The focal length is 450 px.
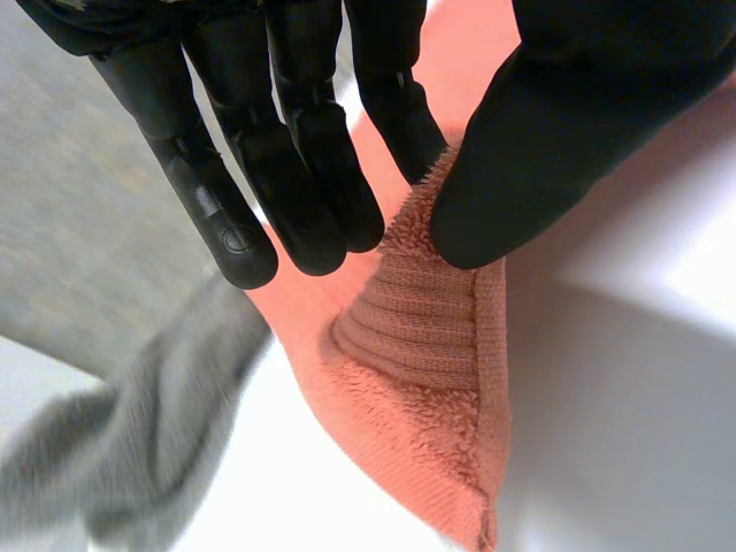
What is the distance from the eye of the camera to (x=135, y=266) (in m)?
0.617

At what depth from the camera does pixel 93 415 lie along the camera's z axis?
0.941 feet

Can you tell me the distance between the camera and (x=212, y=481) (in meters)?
0.272

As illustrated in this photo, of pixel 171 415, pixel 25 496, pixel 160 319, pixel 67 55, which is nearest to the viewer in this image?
pixel 25 496

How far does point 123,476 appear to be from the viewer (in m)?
0.259

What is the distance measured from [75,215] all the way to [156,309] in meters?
0.161

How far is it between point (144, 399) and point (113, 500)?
61 millimetres

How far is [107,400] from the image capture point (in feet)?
0.976

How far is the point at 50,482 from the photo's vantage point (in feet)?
0.806

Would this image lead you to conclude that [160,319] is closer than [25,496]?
No

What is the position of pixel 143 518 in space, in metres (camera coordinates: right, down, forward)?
(-0.134, 0.142, 0.265)

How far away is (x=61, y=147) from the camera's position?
547mm

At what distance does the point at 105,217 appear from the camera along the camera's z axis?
1.924ft

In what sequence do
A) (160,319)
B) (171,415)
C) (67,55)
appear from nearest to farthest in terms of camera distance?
1. (171,415)
2. (67,55)
3. (160,319)

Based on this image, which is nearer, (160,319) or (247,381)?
(247,381)

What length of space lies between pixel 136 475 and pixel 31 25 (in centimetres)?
53.1

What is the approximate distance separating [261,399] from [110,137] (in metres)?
0.456

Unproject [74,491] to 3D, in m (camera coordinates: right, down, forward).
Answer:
(-0.162, 0.117, 0.246)

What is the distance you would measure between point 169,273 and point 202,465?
0.419 metres

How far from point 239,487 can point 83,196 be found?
0.486m

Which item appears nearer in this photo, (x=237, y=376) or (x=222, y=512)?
(x=222, y=512)

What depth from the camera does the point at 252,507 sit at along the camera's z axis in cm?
23.7

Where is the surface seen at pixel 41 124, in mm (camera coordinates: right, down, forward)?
(-390, -185, 533)
